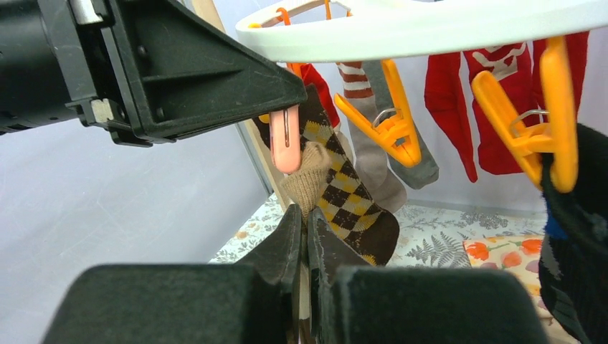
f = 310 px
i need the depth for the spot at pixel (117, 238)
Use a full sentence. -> Relative to the camera, the spot at pixel (117, 238) sits at a depth of 62.5 cm.
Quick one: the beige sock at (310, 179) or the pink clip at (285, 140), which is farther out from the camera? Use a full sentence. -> From the camera's viewpoint, the farther of the pink clip at (285, 140) and the beige sock at (310, 179) is the pink clip.
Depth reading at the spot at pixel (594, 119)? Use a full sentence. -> The distance between the lens and the spot at pixel (594, 119) is 43.1 cm.
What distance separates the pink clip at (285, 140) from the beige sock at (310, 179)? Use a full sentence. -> The actual distance between the pink clip at (285, 140) and the beige sock at (310, 179) is close to 4.1 cm.
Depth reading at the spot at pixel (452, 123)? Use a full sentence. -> The spot at pixel (452, 123) has a depth from the camera of 41.0 cm.
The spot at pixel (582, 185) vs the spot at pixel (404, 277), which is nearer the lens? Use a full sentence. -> Comparing how far the spot at pixel (582, 185) and the spot at pixel (404, 277) are from the camera, the nearer is the spot at pixel (404, 277).
